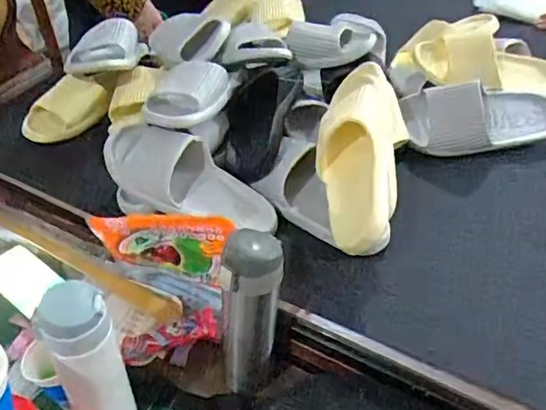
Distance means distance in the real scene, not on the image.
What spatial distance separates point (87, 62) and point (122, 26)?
0.323ft

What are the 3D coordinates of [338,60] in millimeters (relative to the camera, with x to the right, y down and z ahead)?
(105, -232, 878)

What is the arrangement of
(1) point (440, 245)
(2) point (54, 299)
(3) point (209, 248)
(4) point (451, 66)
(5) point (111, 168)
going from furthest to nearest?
(1) point (440, 245), (4) point (451, 66), (5) point (111, 168), (3) point (209, 248), (2) point (54, 299)

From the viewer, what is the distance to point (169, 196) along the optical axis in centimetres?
72.8

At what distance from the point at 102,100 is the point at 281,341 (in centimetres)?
50.5

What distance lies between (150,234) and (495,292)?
3.083 feet

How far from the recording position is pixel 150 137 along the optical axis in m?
0.748

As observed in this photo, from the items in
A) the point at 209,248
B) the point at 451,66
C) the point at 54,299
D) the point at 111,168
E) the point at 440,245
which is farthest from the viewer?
the point at 440,245

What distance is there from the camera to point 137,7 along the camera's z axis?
3.592 feet

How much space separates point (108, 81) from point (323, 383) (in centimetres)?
59.4

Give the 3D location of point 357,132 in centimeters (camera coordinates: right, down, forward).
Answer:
(11.1, -9.6, 72.1)

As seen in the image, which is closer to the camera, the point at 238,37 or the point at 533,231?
the point at 238,37

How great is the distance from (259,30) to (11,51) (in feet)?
3.855

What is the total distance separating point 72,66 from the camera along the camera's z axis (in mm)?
896

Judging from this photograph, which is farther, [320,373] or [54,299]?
[320,373]

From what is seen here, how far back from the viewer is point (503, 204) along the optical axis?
49.15 inches

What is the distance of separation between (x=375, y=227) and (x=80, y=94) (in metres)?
0.532

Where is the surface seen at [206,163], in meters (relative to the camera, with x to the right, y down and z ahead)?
(-0.091, -0.057, 0.746)

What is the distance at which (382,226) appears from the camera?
2.386ft

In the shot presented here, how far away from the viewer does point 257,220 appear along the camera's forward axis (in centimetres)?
76.3

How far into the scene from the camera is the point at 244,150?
2.748ft

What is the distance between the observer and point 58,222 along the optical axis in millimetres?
844

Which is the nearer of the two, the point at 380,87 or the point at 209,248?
the point at 209,248
